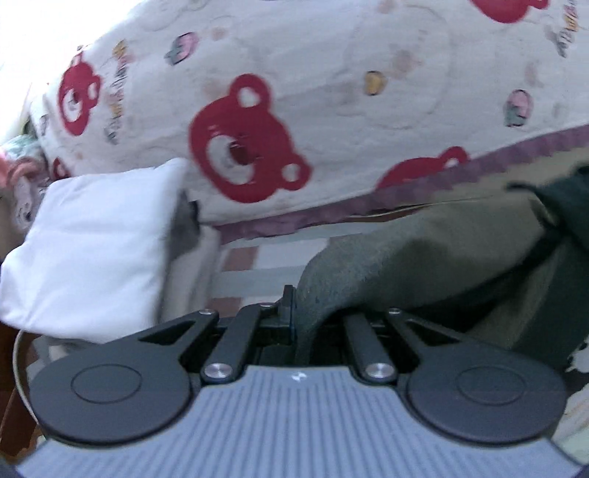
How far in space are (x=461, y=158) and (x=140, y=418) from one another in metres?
0.552

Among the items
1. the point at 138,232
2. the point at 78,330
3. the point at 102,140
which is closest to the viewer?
the point at 78,330

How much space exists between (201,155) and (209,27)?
225 millimetres

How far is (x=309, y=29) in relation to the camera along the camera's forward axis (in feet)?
1.093

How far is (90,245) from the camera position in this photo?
249mm

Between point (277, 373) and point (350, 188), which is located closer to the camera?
point (277, 373)

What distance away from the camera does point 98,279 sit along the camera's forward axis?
22.7 cm

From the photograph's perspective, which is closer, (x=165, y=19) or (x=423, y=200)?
(x=165, y=19)

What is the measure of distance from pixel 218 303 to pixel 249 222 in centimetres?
16.7

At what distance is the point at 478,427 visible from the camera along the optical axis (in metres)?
0.036

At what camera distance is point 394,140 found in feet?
1.414

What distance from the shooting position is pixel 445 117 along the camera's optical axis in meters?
0.396

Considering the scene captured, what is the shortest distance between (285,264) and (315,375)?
1.450 ft

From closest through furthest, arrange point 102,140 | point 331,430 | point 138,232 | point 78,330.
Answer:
point 331,430 → point 78,330 → point 138,232 → point 102,140

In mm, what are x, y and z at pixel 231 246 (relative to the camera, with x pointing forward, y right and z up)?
(557, -135, -30)

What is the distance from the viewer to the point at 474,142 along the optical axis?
42.0 centimetres

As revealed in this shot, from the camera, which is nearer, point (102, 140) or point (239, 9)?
point (239, 9)

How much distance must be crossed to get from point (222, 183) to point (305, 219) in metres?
0.169

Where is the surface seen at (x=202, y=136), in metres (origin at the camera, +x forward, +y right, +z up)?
(0.433, -0.161, 0.160)

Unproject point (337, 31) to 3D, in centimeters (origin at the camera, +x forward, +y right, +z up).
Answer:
(33.1, 5.8, 29.6)

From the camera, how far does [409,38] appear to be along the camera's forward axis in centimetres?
32.1

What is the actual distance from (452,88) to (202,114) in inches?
16.33

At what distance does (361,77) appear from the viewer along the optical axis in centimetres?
37.1
